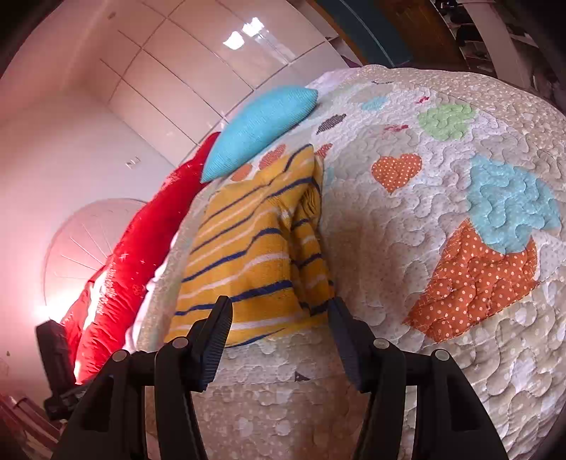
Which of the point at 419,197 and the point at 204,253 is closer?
the point at 419,197

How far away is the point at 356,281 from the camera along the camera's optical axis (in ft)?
0.500

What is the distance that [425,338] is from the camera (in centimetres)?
9.4

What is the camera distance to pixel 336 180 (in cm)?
24.8

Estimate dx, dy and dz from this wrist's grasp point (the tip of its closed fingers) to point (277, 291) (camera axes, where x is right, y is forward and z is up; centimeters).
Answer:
(-0.3, 1.5, 0.5)

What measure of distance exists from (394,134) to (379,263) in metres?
0.179

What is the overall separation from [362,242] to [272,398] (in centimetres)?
14.2

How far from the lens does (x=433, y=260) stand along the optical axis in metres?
0.116

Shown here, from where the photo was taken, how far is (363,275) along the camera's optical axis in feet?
0.497

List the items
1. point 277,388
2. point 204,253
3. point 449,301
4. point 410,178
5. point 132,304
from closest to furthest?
point 449,301
point 277,388
point 410,178
point 204,253
point 132,304

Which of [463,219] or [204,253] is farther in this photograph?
[204,253]

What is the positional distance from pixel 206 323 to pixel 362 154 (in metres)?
0.251

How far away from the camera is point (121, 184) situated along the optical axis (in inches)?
62.11

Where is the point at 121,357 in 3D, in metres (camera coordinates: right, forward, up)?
(-0.063, 0.061, -0.045)

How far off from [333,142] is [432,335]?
0.321 m

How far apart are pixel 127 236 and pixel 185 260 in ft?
1.286

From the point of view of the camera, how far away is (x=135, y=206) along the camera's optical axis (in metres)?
1.598

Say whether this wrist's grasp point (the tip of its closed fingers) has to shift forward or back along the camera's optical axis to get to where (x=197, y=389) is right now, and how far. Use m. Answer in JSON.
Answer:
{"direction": "back", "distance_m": 0.067}

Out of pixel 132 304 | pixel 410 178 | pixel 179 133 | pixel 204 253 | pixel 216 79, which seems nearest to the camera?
pixel 410 178

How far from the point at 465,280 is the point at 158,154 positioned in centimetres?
271.4

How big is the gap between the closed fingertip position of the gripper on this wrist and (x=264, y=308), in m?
0.022

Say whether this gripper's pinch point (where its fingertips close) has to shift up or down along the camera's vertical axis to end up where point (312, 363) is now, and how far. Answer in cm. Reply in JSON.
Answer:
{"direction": "down", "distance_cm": 4.6}

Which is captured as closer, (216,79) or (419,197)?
(419,197)

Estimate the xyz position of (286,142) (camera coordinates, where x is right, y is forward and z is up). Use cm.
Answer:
(1.7, 48.1, 24.3)

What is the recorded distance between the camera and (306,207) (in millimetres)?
215

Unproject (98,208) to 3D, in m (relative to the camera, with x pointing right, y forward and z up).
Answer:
(-1.466, 1.290, 0.293)

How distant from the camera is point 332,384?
116mm
